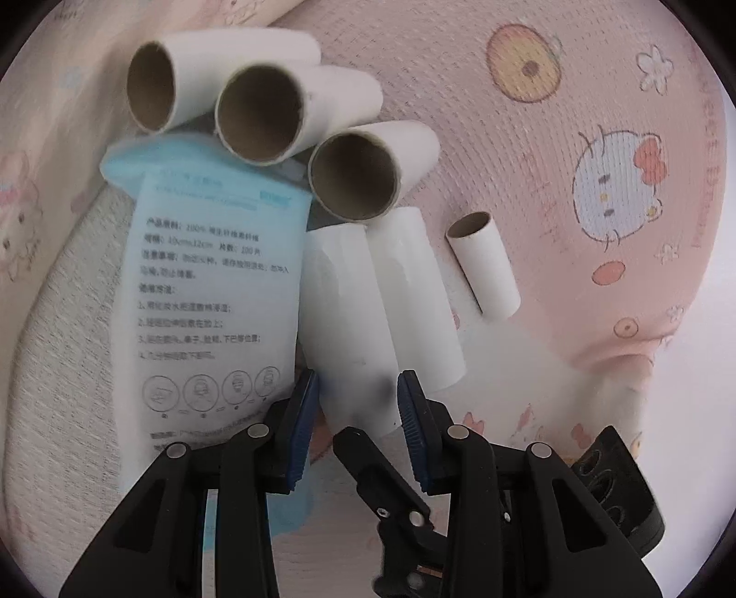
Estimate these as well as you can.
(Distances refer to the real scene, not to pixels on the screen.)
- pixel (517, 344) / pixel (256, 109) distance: 37.2 centimetres.
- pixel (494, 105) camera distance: 15.2 centimetres.
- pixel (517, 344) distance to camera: 33.2 centimetres.
